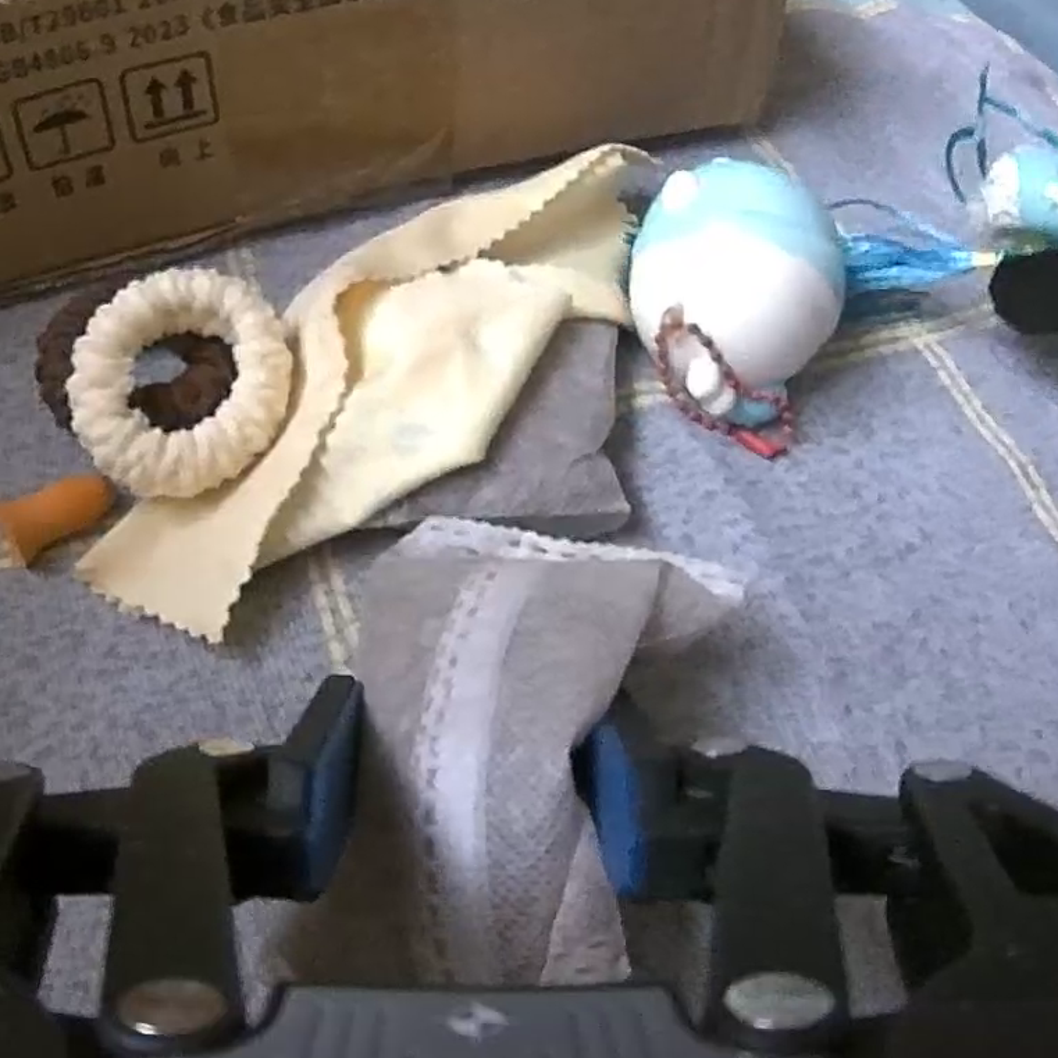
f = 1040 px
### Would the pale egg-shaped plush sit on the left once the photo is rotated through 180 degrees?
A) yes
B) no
A

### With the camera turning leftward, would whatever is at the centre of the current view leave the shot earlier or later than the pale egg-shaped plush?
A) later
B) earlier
A

